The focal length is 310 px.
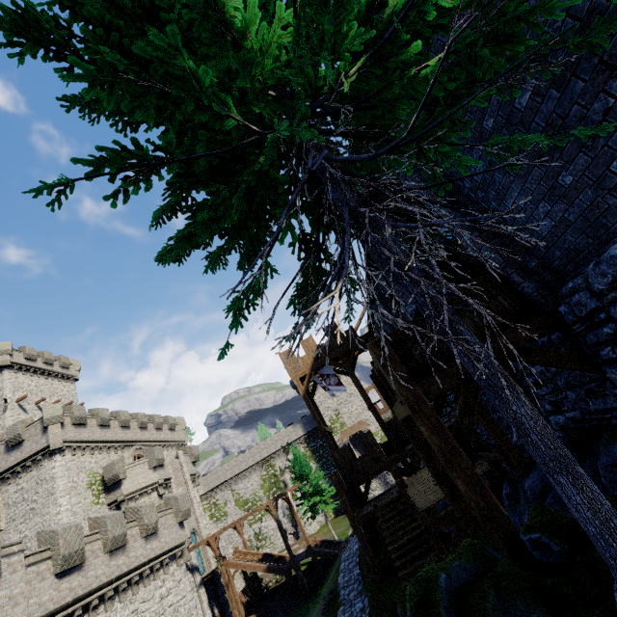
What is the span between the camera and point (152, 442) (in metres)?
38.1

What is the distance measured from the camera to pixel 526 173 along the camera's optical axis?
4.76 meters

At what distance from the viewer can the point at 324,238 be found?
4.22 meters

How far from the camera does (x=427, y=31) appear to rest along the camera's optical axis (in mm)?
3064

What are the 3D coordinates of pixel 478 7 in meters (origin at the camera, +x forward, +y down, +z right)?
(2.89, -2.82, 1.59)

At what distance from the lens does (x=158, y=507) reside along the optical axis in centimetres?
2655

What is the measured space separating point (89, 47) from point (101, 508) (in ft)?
120

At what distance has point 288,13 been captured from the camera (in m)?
2.77

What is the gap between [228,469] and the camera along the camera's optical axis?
56.3 metres

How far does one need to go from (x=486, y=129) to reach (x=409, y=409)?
4760 mm

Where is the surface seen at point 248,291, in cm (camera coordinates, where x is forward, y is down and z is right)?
(403, -22, -79)

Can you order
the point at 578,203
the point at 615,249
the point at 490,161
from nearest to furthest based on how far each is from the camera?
the point at 615,249 < the point at 578,203 < the point at 490,161

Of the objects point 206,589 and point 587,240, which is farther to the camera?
point 206,589

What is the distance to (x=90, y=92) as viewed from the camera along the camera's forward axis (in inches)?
76.0

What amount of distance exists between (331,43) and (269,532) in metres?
63.6

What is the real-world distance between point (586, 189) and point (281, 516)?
61100 millimetres

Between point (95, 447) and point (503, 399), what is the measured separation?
3805cm

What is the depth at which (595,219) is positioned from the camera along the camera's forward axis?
4.20 m

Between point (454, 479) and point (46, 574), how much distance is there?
19724 millimetres

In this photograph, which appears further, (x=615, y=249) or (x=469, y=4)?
(x=615, y=249)

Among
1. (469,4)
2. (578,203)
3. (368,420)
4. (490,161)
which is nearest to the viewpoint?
(469,4)

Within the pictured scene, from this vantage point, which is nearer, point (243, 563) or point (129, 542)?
point (129, 542)

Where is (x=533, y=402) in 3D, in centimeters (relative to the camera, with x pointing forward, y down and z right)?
(747, 228, 545)
